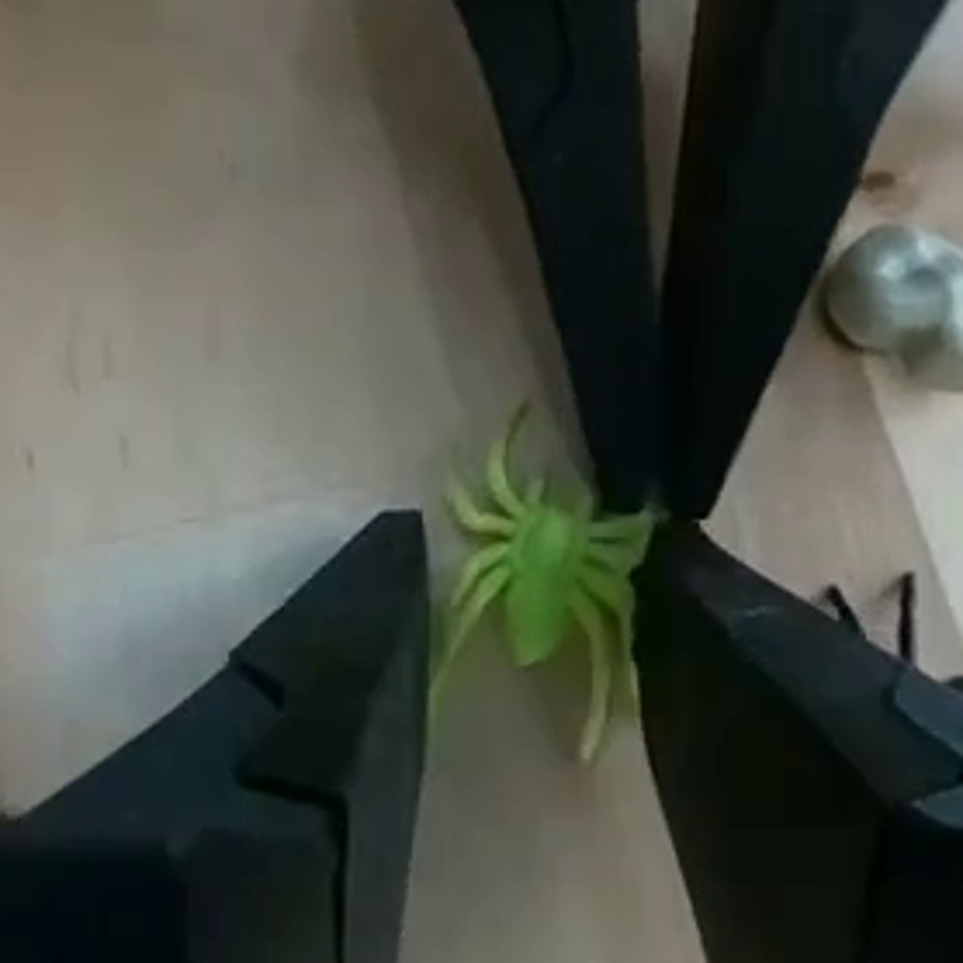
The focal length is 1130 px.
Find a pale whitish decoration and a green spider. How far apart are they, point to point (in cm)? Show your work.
Pale whitish decoration: at (902, 292), depth ≈ 11.4 cm
Green spider: at (555, 566), depth ≈ 10.9 cm
Difference in the image plane ≈ 4.5 cm
Depth difference = 11.4 - 10.9 = 0.5 cm
Total distance = √(difference in the image plane² + depth difference²) = √(4.5² + 0.5²) = 4.5 cm
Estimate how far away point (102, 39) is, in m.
0.12
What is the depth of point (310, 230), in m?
0.12
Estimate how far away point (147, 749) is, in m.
0.06
